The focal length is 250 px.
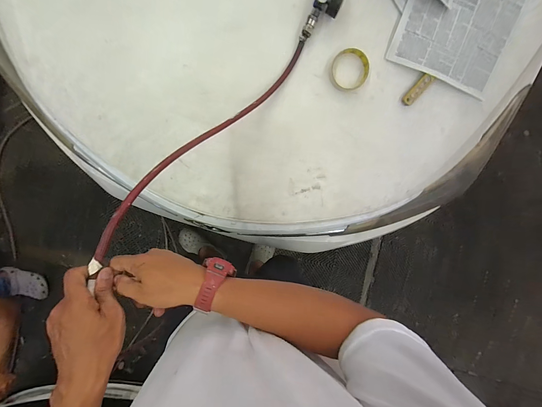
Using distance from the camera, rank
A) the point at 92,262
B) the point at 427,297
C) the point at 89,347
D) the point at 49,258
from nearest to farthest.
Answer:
the point at 89,347
the point at 92,262
the point at 49,258
the point at 427,297

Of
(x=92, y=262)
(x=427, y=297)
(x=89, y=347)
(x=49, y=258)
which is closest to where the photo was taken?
(x=89, y=347)

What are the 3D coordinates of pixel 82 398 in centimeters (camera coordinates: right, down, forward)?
(-22.2, 22.8, 29.1)

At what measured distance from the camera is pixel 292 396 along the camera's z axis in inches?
8.83

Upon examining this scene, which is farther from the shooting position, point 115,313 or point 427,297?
point 427,297

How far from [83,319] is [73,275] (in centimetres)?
6.0

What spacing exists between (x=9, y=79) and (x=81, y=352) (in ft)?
2.54

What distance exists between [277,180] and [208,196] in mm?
188

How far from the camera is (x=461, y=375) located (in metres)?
1.44

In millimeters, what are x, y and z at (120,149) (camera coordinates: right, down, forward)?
(-380, -136, 627)

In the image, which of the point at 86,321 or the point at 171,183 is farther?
the point at 171,183

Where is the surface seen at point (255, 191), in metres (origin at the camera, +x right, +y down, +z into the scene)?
(-0.039, -0.030, 0.642)

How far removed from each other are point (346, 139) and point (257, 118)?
0.714 feet

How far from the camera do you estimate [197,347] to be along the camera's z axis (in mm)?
335

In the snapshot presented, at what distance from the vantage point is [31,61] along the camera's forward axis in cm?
59.0

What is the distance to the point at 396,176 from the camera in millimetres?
643

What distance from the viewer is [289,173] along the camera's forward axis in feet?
2.04

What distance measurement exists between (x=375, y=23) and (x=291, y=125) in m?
0.28

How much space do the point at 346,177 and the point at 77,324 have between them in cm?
58.4

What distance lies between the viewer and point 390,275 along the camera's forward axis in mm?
1490

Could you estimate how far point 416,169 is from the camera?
0.64 meters

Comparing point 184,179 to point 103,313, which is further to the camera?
point 184,179

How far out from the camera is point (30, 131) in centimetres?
140.1
